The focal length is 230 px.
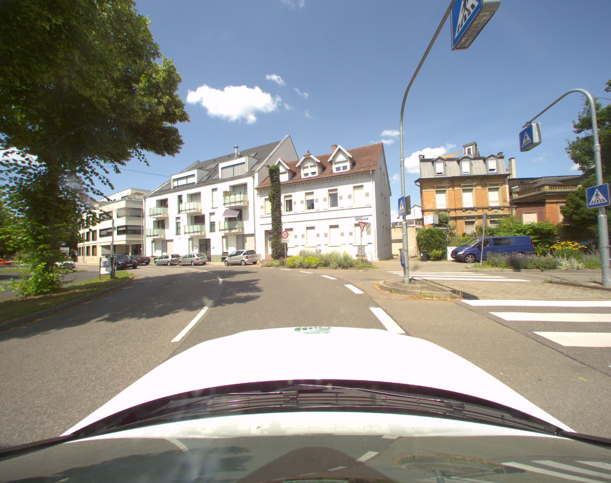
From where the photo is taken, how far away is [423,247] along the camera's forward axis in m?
19.6

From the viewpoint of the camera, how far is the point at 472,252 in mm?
16803

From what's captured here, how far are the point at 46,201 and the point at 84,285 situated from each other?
176 inches

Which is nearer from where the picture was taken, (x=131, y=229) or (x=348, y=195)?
(x=348, y=195)

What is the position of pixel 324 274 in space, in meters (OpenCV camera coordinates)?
(0.76, 1.73, 11.80)

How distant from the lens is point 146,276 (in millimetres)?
15171

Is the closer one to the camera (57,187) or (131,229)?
(57,187)

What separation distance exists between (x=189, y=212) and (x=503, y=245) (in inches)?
1299

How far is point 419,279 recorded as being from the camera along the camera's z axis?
8917mm

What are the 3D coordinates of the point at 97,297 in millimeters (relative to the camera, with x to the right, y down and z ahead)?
(-7292, 1953, 7835)

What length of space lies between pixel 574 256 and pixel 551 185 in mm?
16485

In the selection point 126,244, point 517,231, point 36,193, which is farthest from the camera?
point 126,244

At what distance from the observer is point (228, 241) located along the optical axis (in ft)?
93.4

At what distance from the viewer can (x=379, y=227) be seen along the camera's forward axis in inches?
900

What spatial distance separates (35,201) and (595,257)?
930 inches

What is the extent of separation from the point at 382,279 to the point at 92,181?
12241mm

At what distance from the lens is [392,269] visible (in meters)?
14.1

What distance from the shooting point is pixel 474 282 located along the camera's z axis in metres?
7.86

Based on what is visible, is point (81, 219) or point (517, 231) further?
point (517, 231)

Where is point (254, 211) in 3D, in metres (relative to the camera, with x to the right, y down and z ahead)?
(-6.45, -3.26, 26.71)

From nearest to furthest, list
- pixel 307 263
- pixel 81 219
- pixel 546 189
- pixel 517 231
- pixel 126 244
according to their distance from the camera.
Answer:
pixel 81 219
pixel 307 263
pixel 517 231
pixel 546 189
pixel 126 244

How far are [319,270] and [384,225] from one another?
587 inches

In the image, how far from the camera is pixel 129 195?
131 feet
